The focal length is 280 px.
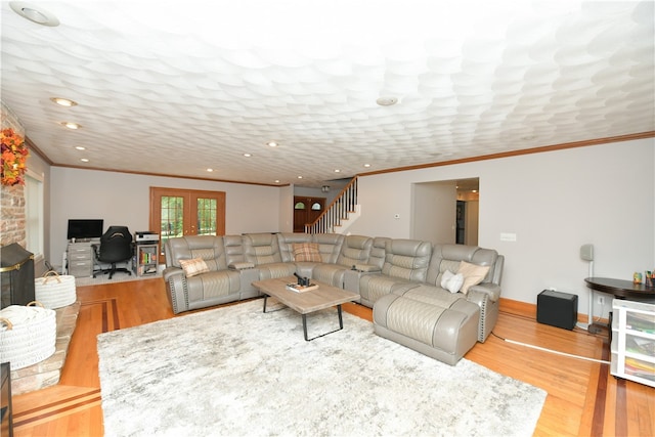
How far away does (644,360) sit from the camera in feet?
7.84

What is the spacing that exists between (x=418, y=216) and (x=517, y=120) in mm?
3250

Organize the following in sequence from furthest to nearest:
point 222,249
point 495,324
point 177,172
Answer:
point 177,172 > point 222,249 > point 495,324

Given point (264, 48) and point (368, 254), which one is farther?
point (368, 254)

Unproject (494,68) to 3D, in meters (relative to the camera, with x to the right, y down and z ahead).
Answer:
(1.14, -1.03, 1.92)

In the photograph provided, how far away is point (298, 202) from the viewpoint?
33.1 ft

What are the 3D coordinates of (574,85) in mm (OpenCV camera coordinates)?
(1883, -1014, 2137)

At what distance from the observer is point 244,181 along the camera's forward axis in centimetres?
865

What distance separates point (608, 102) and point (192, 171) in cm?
704

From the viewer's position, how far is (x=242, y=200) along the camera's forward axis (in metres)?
8.91

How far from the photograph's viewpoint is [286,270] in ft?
16.4

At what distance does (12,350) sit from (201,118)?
2.49 meters

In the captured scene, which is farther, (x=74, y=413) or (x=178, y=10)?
(x=74, y=413)

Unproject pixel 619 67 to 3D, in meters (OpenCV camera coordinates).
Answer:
(1.94, -1.01, 1.86)

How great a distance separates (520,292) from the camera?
14.4ft

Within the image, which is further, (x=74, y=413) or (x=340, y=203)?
(x=340, y=203)

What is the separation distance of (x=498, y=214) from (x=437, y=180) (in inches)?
50.3

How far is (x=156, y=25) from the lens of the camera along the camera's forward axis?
1.50m

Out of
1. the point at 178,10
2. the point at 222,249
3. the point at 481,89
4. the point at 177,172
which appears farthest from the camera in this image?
the point at 177,172

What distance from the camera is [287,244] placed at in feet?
19.0

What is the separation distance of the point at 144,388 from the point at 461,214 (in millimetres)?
9494

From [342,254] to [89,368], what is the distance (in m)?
3.91

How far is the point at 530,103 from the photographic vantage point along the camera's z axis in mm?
2498
